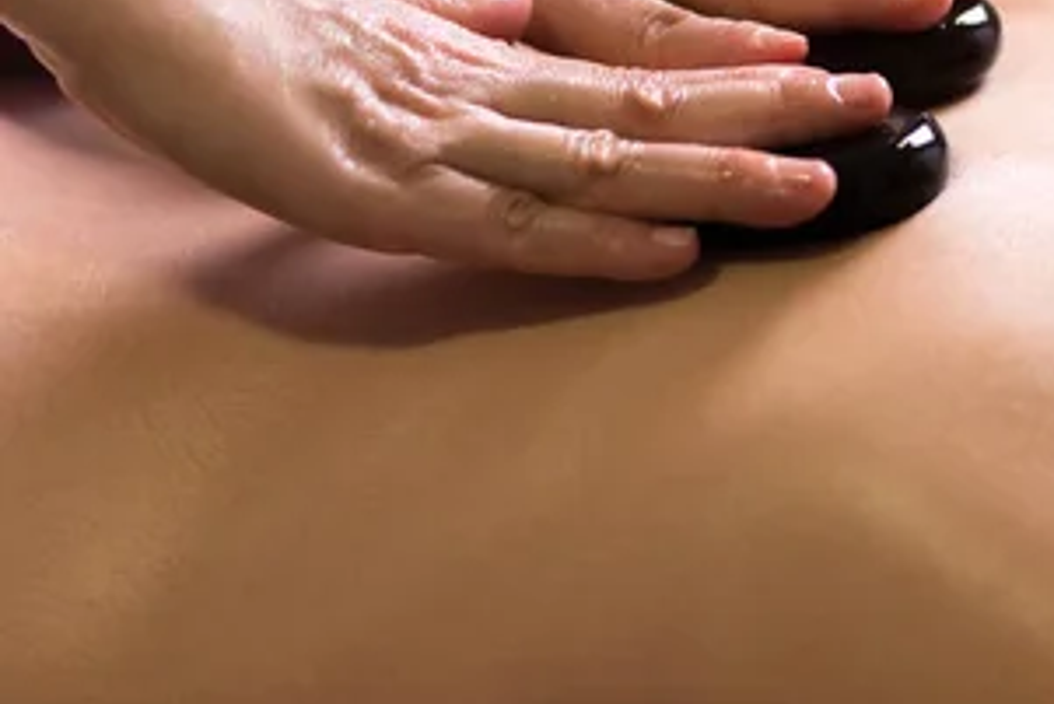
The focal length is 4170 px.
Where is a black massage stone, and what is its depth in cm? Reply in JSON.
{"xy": [859, 194], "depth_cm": 86.9}
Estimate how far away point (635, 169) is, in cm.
87.1
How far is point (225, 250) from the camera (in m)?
0.92
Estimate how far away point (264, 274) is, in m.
0.91
